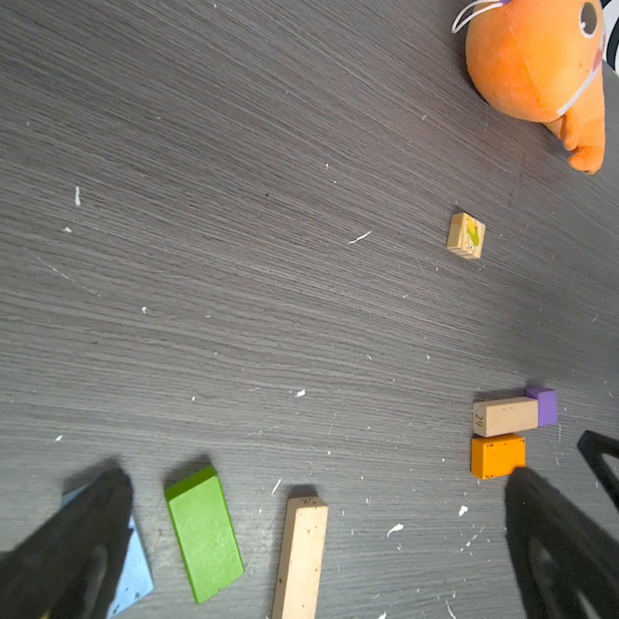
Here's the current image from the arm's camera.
Does nudging the purple cube at (544, 393) on its right side, as the camera sees it, move it farther or closer, relative to the green brick at (197, 501)?
Answer:
closer
Which direction, right or left as seen by the camera, moves the orange brick at (497, 451) horizontally farther from the green brick at (197, 501)?
Answer:
right
If the purple cube at (544, 393) gets towed away from the middle of the image, which side goes first, left or right?
Answer:
right
If the left side of the image is trimmed away right up to the gripper, is the orange brick at (497, 451) removed?
Answer:
no
Starting at the camera, which would the arm touch after the longer straight move, the plain tan block at (305, 523) or the purple cube at (544, 393)?
Answer:
the purple cube
